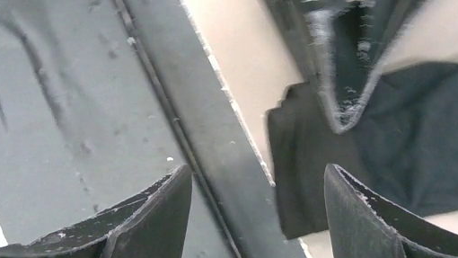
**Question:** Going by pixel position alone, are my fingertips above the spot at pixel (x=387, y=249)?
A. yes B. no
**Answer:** A.

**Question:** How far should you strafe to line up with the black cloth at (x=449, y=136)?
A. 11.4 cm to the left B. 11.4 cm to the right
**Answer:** B.

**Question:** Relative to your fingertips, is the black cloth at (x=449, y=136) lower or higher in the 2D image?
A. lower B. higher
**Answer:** B.

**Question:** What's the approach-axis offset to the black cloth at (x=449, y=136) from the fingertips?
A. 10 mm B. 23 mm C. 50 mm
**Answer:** C.

